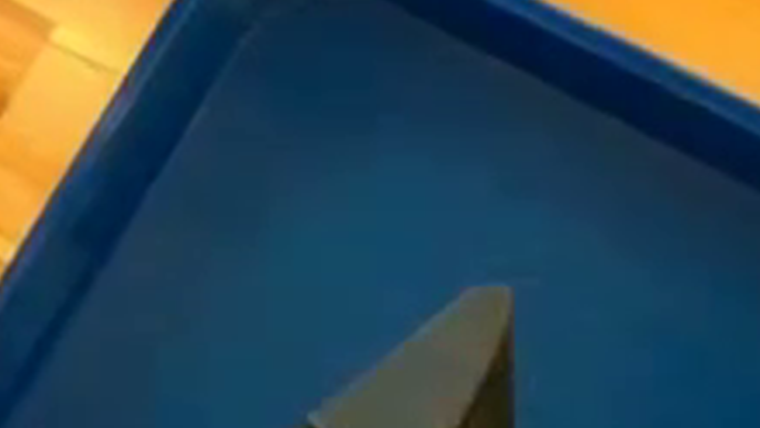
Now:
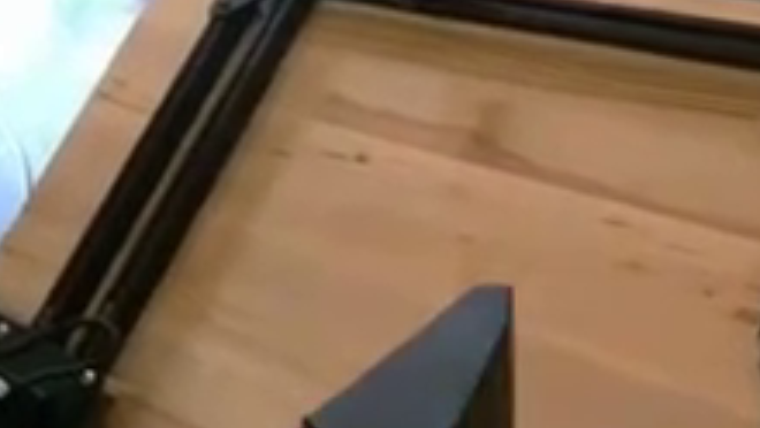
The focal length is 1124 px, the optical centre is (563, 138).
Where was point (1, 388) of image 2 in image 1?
out of view
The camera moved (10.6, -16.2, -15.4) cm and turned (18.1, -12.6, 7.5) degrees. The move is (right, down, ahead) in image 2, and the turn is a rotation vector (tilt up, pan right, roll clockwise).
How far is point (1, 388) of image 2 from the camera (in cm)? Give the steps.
Same point in image 1: out of view, so can't triangulate
Depth: about 70.1 cm
